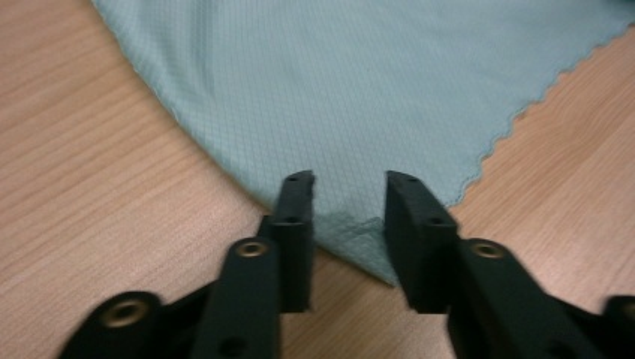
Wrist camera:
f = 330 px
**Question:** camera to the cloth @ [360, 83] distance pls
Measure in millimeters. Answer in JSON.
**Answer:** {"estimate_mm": 150}

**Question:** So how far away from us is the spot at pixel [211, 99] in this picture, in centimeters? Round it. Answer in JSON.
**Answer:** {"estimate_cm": 14}

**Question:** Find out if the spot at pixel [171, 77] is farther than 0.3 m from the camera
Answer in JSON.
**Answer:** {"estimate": false}

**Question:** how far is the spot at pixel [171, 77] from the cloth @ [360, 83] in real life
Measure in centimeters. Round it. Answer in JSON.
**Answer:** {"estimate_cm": 9}

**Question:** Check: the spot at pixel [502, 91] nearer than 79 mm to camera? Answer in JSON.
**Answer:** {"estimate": false}

